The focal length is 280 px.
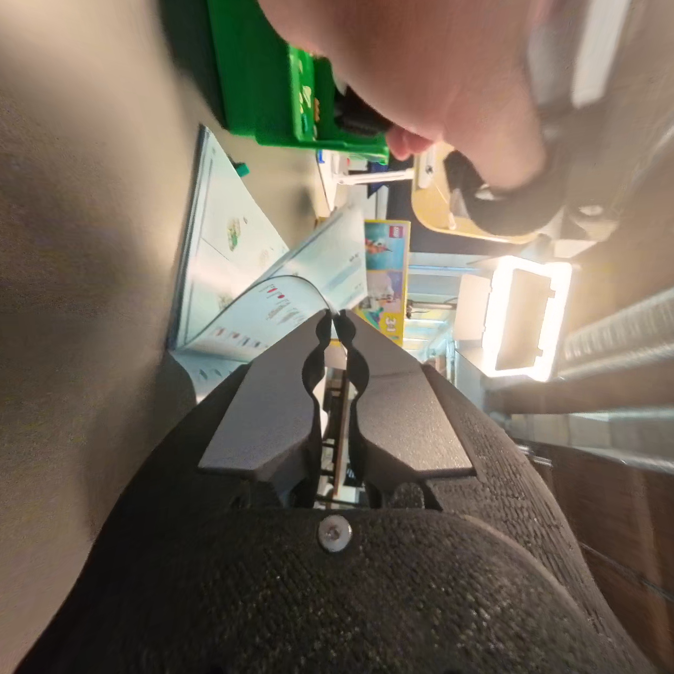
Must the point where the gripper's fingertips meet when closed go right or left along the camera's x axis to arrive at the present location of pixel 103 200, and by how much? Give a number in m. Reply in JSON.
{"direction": "left", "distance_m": 0.087}

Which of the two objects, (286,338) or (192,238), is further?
(192,238)

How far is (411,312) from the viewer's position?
784 millimetres

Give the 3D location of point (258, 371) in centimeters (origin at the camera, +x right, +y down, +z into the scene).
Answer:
(-2.6, 1.1, 9.4)

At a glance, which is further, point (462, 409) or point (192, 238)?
point (192, 238)

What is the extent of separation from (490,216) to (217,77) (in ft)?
0.582

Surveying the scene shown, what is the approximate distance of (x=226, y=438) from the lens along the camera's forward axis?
72 millimetres

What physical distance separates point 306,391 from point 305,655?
55mm

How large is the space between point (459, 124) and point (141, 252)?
0.136m

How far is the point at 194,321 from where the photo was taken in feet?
0.527

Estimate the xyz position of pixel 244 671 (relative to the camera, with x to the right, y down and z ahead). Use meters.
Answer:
(-0.012, 0.044, 0.037)

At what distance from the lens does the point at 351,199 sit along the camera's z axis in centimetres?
165.0

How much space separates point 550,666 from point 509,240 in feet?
1.820

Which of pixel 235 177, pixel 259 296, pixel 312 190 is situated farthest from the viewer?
pixel 312 190

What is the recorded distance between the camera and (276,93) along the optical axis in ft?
0.506

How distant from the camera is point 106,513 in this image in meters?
0.116

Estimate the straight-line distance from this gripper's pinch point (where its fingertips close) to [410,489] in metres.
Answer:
0.105

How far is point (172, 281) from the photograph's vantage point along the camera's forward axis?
0.144m

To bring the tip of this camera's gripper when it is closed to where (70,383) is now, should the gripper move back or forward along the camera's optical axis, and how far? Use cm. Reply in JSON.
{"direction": "back", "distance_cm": 5.4}

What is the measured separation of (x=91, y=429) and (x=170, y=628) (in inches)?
3.81

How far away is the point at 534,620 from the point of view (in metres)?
0.041

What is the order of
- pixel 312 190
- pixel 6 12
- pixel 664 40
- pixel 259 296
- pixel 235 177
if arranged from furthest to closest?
1. pixel 312 190
2. pixel 235 177
3. pixel 259 296
4. pixel 6 12
5. pixel 664 40

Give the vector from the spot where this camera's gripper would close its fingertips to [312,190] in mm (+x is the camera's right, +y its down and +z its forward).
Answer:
(-34, -194, 248)

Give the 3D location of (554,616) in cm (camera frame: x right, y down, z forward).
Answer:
(3.2, 4.0, 4.1)

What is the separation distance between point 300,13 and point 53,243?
108 mm

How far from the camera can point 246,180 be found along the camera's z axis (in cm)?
21.0

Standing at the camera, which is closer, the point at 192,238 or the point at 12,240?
the point at 12,240
